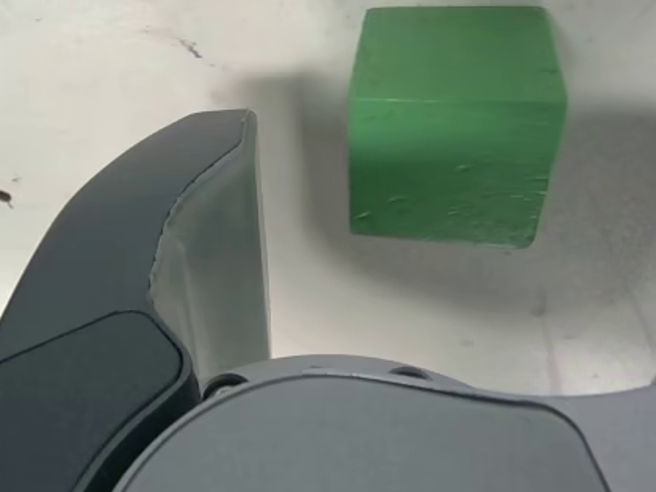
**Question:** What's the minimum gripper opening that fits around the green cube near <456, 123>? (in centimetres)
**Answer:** Somewhere near 4.0 centimetres.

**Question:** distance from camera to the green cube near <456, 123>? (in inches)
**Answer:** It's 4.7 inches away.

